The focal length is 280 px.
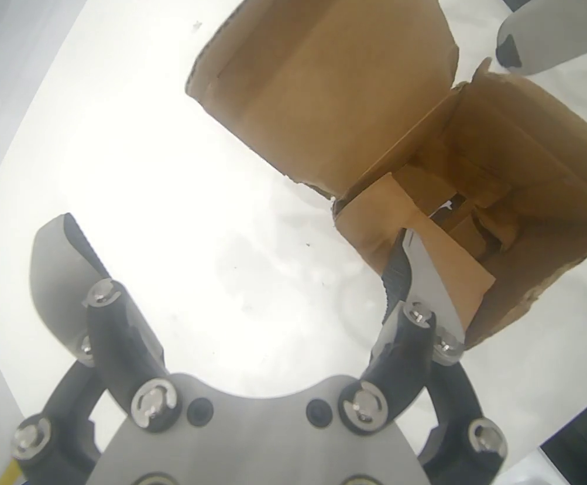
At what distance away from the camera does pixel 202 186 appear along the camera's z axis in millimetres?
249

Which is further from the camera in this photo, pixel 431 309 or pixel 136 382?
pixel 431 309

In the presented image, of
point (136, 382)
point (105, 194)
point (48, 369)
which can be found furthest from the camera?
point (48, 369)

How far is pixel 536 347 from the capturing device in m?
0.185

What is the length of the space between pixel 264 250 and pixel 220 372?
0.380ft

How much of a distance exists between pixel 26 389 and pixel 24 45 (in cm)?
212.4

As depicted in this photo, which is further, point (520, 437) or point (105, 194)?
point (105, 194)

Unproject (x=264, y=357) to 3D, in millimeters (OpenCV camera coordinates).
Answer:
(-24, 94, 236)

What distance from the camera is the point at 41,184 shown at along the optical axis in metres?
0.317

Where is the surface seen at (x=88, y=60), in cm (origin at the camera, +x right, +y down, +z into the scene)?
(-24.4, -21.6, 28.2)

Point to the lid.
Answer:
(333, 55)

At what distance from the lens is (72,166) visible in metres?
0.299

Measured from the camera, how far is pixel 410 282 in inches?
4.16

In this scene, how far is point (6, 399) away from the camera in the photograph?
5.041 ft

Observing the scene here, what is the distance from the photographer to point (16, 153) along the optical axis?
0.328m

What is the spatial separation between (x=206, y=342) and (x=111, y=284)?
19.1 centimetres

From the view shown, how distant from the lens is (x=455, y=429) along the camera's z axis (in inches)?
3.02

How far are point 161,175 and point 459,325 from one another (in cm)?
26.5
